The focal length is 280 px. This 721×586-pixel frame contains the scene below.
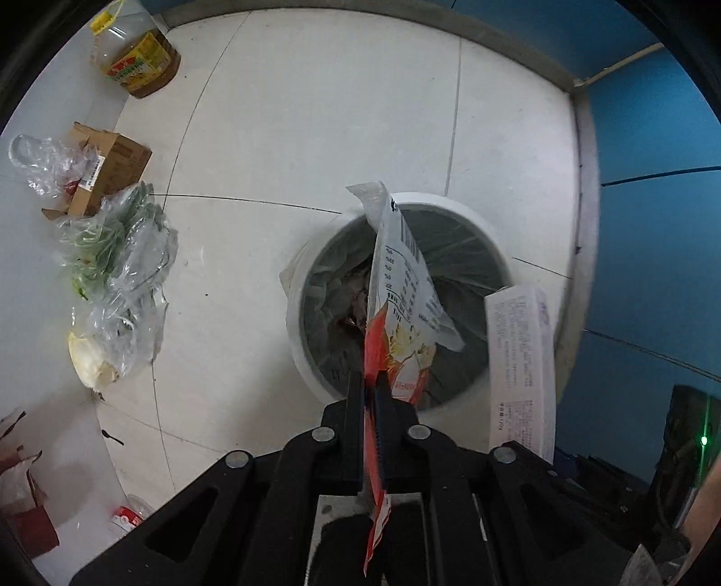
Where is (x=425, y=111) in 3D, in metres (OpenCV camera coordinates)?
(0.131, -0.407, 0.461)

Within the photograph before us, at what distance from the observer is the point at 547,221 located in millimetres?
519

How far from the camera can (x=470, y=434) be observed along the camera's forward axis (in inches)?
23.13

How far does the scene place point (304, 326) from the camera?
262mm

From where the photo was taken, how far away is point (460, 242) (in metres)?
0.294

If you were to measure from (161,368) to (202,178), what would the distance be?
429 millimetres

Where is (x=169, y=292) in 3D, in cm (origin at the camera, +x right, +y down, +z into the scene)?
(-40.6, -2.8, 47.6)

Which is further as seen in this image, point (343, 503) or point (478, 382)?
point (343, 503)

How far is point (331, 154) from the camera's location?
1.522ft

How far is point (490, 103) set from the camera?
0.464m

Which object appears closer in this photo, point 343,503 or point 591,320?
point 591,320

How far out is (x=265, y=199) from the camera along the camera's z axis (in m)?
0.467

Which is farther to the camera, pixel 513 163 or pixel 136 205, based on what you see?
pixel 513 163

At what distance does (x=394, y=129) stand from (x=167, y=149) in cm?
49.9

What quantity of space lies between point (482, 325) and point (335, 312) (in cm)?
17.7

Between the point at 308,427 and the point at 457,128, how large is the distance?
28.20 inches

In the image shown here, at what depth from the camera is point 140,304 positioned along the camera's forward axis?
423 millimetres

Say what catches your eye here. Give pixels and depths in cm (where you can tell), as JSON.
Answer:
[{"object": "oil bottle", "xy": [135, 59]}, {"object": "crushed can", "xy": [126, 514]}, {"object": "white trash bin", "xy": [298, 325], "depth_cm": 25.4}, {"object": "carton", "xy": [518, 352]}, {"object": "cardboard box", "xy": [113, 158]}]
